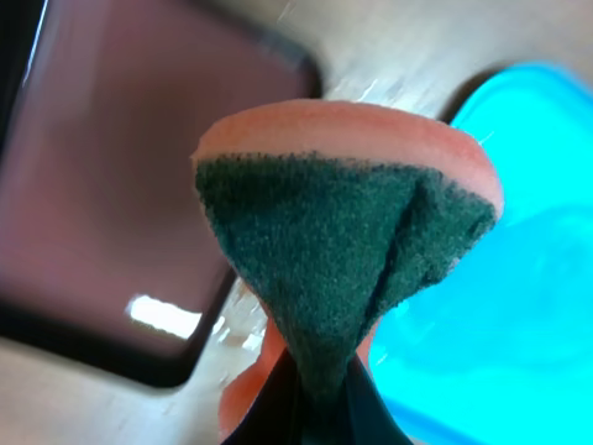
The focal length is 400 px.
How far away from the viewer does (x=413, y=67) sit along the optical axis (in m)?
0.28

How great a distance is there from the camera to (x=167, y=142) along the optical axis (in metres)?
0.29

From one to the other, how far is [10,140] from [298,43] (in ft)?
0.68

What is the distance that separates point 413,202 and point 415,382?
0.34 metres

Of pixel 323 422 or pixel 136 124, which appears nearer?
pixel 323 422

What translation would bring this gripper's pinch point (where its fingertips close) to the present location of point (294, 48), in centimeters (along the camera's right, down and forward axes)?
(-0.5, -15.1, 17.6)

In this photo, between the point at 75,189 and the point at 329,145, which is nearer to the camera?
the point at 329,145

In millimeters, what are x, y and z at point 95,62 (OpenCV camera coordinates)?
(-130, -104, 266)

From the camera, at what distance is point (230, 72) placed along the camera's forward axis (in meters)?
0.27

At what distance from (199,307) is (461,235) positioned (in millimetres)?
285

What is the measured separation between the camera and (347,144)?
62 mm

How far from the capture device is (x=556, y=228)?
0.32 m

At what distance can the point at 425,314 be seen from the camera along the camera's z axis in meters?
0.34

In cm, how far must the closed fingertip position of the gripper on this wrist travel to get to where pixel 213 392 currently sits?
29.6

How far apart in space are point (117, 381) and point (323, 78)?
0.981ft

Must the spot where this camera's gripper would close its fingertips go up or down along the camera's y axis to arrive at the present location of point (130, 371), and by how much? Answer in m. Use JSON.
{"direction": "down", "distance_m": 0.087}

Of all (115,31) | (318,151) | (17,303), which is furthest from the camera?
(17,303)

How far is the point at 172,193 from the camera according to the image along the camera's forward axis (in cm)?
29.7

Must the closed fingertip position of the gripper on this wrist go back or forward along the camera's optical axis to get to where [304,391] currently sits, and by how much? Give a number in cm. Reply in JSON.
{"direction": "back", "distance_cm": 2.1}

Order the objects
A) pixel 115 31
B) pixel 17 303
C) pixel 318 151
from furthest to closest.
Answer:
pixel 17 303 > pixel 115 31 > pixel 318 151

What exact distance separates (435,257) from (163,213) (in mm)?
263

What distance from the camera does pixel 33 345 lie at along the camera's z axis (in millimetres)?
326

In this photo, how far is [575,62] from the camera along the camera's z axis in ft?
0.92

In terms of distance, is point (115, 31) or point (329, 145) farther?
point (115, 31)

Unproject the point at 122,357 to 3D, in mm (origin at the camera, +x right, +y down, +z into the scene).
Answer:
(-140, 109, 329)

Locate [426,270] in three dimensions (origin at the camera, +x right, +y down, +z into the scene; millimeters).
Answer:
(23, 8, 69)

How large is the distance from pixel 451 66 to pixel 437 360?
246mm
